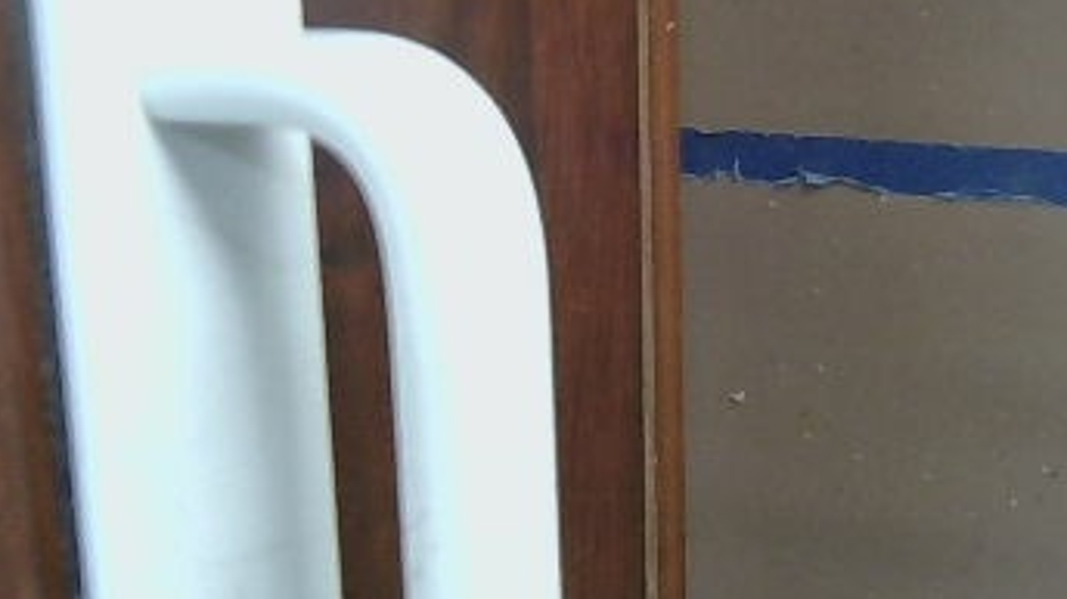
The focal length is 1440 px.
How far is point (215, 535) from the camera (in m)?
0.13
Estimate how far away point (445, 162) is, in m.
0.12
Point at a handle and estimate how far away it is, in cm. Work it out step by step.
Location: (184, 88)
Opposite edges: (67, 394), (549, 350)
Apparent size = sqrt((549 - 67)**2 + (394 - 350)**2) = 484 px
Actual size ~ 4.2 cm
Depth = focal length * actual size / apparent size = 1440 * 4.2 / 484 = 12.5 cm
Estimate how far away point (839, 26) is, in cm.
26.7
